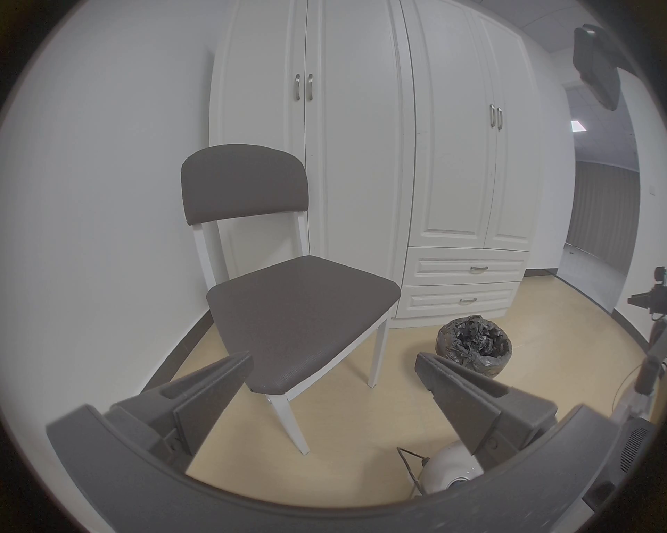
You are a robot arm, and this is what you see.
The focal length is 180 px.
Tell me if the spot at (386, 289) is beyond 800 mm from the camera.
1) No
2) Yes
1
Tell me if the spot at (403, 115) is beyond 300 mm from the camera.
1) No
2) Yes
2
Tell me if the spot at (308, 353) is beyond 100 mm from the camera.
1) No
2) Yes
2
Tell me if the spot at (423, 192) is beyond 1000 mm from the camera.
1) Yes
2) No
2
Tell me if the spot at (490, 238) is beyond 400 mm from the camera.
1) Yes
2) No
1
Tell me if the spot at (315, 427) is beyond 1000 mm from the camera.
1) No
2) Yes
1
